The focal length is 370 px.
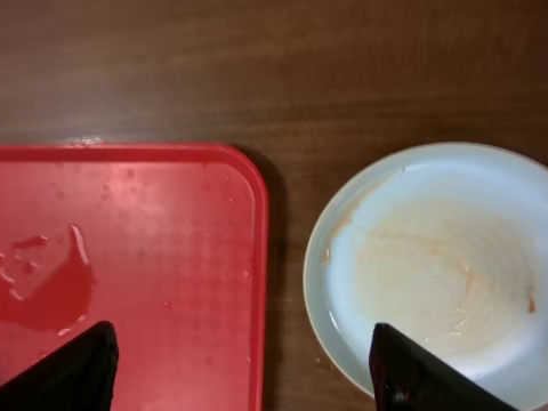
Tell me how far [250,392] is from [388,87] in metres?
0.266

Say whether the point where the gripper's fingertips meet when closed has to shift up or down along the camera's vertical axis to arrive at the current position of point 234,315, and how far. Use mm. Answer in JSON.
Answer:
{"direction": "down", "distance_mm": 57}

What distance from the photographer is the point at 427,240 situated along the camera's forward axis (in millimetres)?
279

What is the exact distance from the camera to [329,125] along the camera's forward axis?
295 millimetres

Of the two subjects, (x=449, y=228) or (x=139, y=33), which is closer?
(x=449, y=228)

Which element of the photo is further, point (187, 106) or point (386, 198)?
point (187, 106)

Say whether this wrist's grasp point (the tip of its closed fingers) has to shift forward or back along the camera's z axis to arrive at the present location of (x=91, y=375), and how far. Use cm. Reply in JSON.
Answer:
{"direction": "back", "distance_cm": 1.8}

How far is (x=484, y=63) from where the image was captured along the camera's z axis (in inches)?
10.87

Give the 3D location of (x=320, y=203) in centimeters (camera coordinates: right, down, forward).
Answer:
(3.6, -0.1, 29.7)

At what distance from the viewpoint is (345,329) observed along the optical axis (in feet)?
0.947

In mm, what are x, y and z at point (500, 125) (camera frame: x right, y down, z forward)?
(160, -57, 275)

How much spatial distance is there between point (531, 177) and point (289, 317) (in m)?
0.196

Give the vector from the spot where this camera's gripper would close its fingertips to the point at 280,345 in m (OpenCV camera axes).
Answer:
(0.013, 0.080, 0.210)

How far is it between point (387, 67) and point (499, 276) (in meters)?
0.171

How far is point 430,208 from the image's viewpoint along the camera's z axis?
0.906 ft

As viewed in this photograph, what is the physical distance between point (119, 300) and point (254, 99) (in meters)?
0.215

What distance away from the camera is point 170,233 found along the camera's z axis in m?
0.317

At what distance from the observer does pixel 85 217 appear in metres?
0.331

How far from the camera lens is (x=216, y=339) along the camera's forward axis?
311 mm

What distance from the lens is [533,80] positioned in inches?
10.68

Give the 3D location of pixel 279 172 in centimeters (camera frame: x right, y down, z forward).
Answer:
(0.3, -2.6, 30.3)

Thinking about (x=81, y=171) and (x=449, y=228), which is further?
(x=81, y=171)

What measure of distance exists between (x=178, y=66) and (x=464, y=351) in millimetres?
316

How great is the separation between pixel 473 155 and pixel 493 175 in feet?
0.069

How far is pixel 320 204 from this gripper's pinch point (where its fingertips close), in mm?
210
